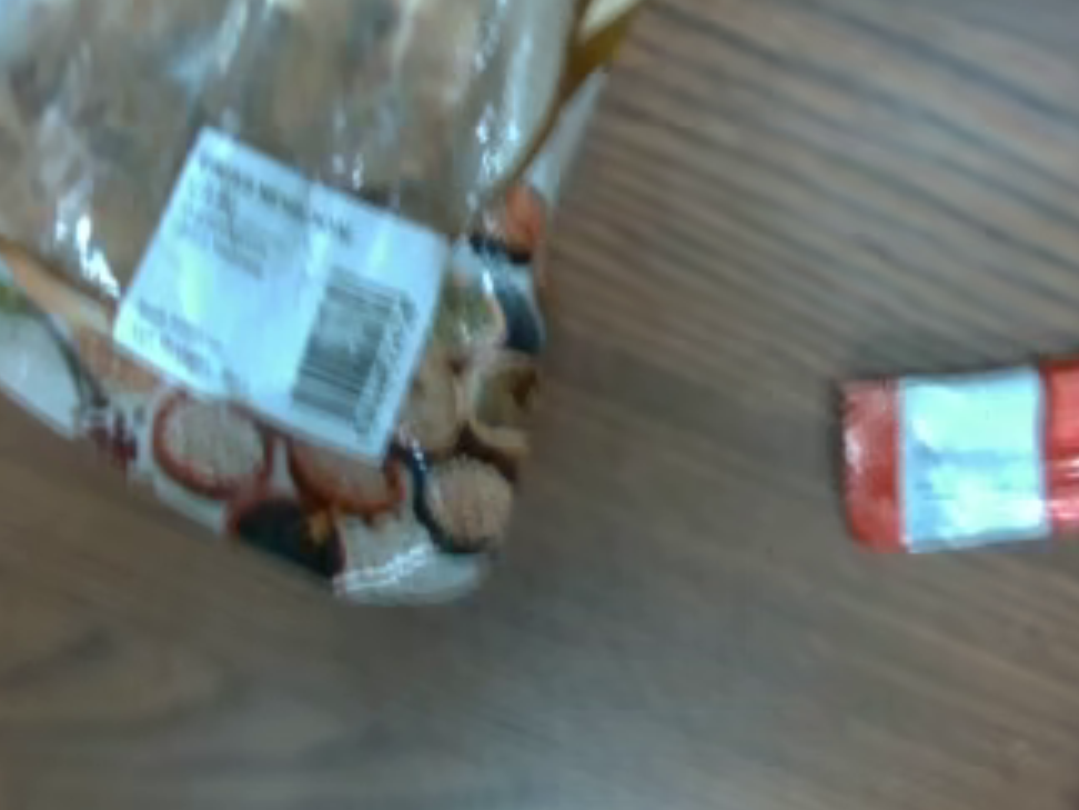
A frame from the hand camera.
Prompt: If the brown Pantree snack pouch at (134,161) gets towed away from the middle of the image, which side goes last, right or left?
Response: right

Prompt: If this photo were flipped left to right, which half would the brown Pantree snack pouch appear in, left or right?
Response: right

